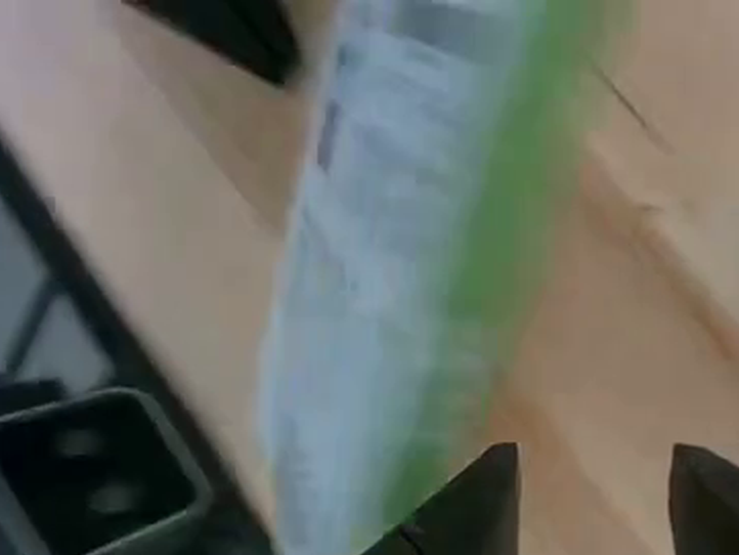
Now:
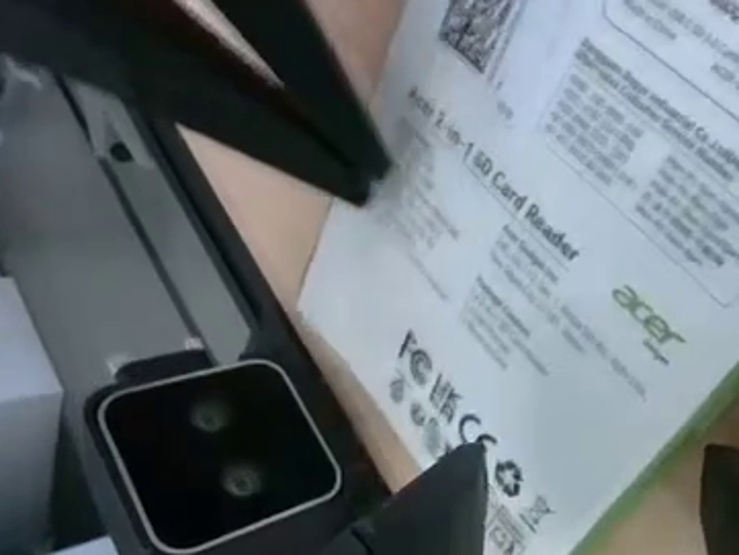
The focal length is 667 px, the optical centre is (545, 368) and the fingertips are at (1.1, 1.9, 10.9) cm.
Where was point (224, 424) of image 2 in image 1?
[89, 452]
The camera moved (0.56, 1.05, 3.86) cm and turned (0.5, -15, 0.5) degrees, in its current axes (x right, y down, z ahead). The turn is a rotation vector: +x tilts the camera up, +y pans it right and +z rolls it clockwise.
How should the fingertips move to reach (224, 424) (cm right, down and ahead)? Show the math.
Same point in image 1: (89, 452)
Lens distortion: small
Corrected for the turn = (89, 452) rotated by (-0.5, 15, -0.5) degrees = (311, 450)
Shift in x = 311 - 224 = 87 px
Pixels from centre = 311 - 545 = -234 px
Depth = (focal length * move right - pixels from centre * move ahead) / shift = (667 * 0.56 - (-234) * 3.86) / 87 = (373.52 - (-903.24)) / 87 = 1276.76 / 87 = 14.7 cm
Right of the camera = (x - centre x) * depth / focal length = (224 - 545) * 14.7 / 667 = -7.1 cm
Down from the camera = (y - centre y) * depth / focal length = (424 - 368) * 14.7 / 667 = 1.2 cm
From the fingertips = (right, down, depth) - fingertips = (-7.1, 1.2, 14.7) - (1.1, 1.9, 10.9) = (-8.2, -0.7, 3.8) cm
Between the fingers? no
